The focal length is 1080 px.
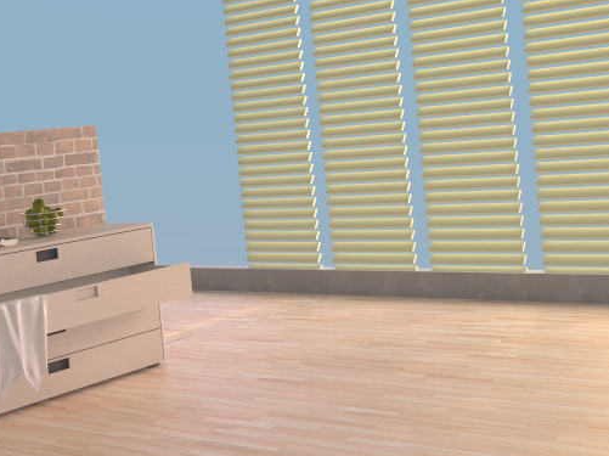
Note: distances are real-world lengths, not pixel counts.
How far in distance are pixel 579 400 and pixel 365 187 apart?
2.54m

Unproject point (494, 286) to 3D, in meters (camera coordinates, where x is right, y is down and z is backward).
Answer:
(0.95, 0.29, -5.46)

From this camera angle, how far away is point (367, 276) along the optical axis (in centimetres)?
593

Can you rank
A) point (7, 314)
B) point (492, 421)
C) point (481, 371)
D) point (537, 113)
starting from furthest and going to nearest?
1. point (537, 113)
2. point (481, 371)
3. point (7, 314)
4. point (492, 421)

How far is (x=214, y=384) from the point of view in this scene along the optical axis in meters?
4.21

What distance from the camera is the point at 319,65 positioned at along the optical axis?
5.97 metres

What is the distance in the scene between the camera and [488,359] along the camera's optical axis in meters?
4.22

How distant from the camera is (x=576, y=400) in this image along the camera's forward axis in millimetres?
3549

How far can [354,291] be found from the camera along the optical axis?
6.00 meters

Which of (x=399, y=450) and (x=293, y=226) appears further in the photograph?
(x=293, y=226)

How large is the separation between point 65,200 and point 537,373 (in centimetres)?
219

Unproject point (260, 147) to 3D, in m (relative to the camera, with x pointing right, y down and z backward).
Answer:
(-0.26, -0.47, -6.33)

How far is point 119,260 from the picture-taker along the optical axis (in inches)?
175

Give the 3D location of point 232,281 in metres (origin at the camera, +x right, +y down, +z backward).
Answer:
(-0.44, 0.32, -6.55)

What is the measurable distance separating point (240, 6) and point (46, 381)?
2.91 m

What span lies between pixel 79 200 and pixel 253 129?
1.69 metres

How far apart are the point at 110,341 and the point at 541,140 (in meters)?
2.29

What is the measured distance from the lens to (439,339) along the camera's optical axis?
4655 mm

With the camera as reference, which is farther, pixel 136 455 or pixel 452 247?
pixel 452 247

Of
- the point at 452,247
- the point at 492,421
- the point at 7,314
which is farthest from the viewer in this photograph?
the point at 452,247

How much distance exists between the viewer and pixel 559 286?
5.24 m

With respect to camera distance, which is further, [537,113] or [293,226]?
[293,226]

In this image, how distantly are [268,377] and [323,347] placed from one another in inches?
20.6
